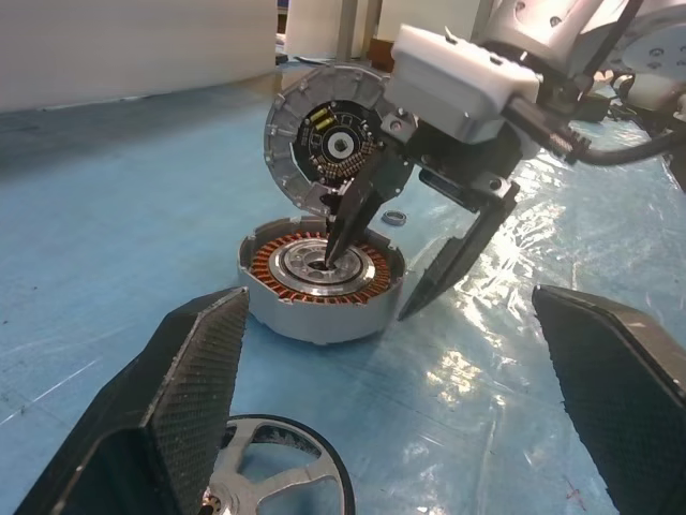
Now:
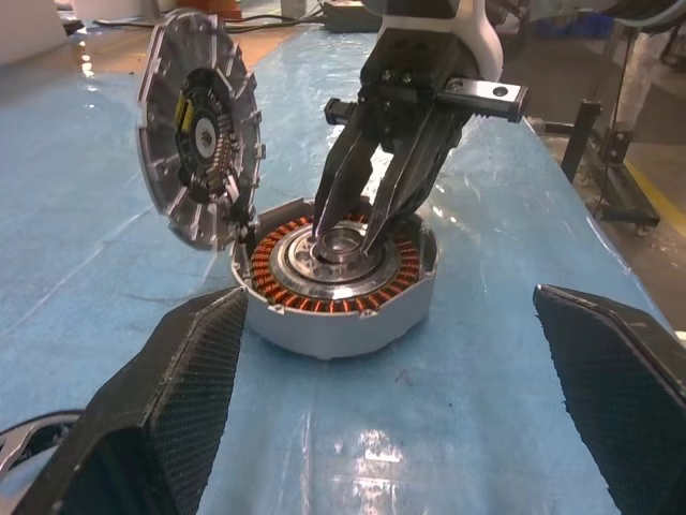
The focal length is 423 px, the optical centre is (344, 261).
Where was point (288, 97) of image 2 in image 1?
hidden
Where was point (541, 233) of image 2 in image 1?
out of view
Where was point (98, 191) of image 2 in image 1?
[291, 212]
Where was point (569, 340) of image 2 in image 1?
on the gripper
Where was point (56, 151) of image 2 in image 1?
[258, 166]
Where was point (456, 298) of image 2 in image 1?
hidden
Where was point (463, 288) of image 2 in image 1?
hidden
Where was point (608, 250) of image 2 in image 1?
out of view
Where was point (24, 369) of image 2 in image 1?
hidden
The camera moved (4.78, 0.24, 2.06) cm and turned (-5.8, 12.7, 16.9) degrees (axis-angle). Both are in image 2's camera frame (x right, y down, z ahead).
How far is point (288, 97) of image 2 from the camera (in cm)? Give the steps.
In image 1: hidden, so can't triangulate
Depth by eye: about 49.2 cm
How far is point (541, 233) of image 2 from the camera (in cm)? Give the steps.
In image 1: out of view, so can't triangulate
Depth by eye: about 25.5 cm
